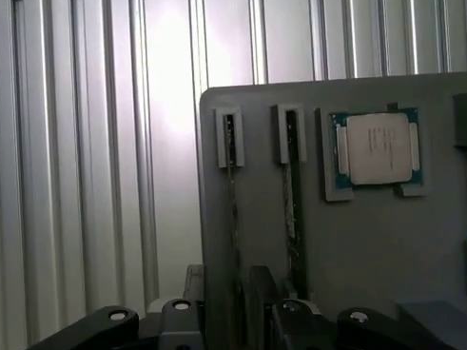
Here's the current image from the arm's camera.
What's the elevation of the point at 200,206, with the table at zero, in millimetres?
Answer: 0 mm.
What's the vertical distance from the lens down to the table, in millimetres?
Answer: 247 mm.
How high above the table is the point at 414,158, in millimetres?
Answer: 20 mm.
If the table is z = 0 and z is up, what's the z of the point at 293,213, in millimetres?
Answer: 22 mm.
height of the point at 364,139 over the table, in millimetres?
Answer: 22 mm.
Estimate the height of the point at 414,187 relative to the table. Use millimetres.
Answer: 18 mm.
